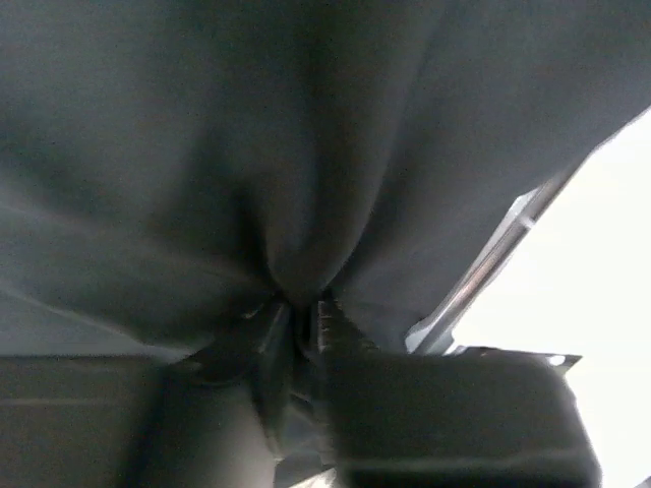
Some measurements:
For my depth test, please say which of the point at 519,258 and the point at 237,198 is the farther object.
Answer: the point at 519,258
For my depth test, please say which of the point at 242,50 and the point at 540,142 is the farther object.
Answer: the point at 540,142
For my depth test, please say which of the point at 268,58 and the point at 213,264 is the farther object.
Answer: the point at 213,264
Camera distance of the point at 620,90? No need to be exact.
Answer: 13 cm
